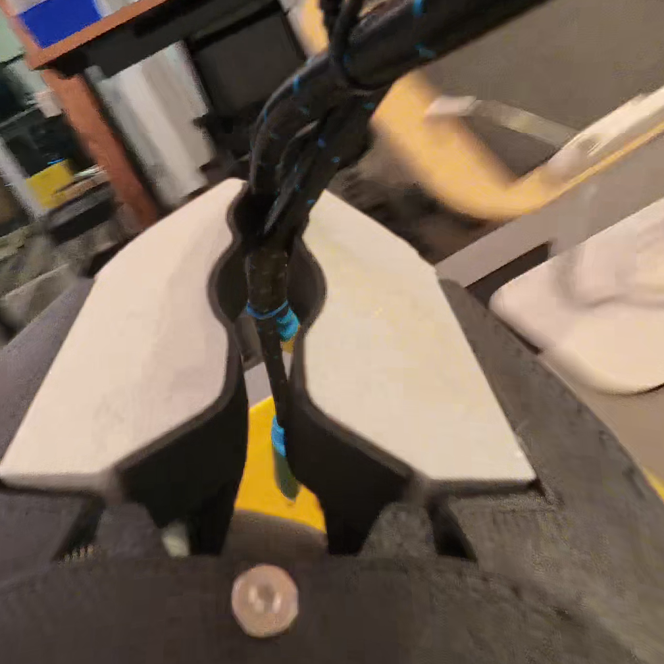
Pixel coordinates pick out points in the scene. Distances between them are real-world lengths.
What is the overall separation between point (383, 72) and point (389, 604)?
58 millimetres

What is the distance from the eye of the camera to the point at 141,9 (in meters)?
1.21

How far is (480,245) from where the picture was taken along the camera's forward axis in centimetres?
60.8

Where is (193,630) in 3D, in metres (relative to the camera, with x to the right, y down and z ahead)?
(-0.013, 0.026, 0.052)

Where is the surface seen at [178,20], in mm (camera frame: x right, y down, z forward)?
(-432, -881, 1316)

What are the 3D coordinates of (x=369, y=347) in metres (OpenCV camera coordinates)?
(0.005, 0.001, 0.083)

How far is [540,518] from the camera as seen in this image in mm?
67

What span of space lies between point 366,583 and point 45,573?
0.03 m

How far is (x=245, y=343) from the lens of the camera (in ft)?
3.11

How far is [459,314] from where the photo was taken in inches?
3.56

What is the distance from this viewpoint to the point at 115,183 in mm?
2407

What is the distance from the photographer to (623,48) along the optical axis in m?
0.34

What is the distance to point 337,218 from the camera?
10.9 cm

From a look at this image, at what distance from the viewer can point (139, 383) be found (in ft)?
0.24
